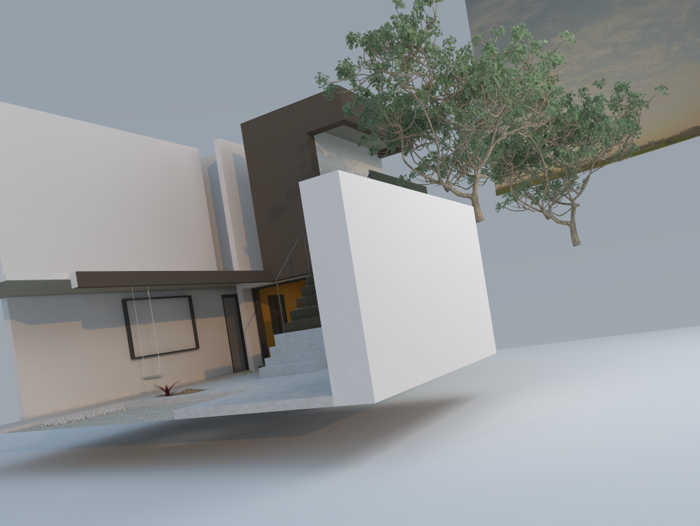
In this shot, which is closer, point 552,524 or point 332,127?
point 552,524

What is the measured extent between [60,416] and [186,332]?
176 inches

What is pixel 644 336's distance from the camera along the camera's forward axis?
15374 mm

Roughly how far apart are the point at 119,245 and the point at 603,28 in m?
17.6

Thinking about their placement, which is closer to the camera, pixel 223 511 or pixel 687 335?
pixel 223 511

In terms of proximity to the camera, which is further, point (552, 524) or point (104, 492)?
point (104, 492)

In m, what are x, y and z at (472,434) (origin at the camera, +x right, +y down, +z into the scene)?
(1.39, 1.95, 6.86)

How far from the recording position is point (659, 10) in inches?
796

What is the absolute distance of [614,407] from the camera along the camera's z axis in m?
7.10

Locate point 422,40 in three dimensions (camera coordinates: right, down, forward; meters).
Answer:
(1.14, -3.45, 9.98)

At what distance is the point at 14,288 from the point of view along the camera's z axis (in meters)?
9.91

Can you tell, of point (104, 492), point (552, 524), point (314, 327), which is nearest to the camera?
point (552, 524)

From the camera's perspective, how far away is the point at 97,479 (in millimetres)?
7651

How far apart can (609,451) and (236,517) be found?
328cm

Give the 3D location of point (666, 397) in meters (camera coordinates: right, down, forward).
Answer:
(3.79, 1.60, 7.23)

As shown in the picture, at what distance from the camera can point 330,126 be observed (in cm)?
1370

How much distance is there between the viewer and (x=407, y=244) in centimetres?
741

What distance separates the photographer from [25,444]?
12987 mm

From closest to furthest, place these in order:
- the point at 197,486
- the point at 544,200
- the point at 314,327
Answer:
the point at 197,486
the point at 314,327
the point at 544,200

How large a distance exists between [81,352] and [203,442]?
401 centimetres

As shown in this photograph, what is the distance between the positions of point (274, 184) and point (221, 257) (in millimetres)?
3266

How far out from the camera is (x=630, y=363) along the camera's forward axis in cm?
1074

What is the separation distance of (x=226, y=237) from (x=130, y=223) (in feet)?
10.6
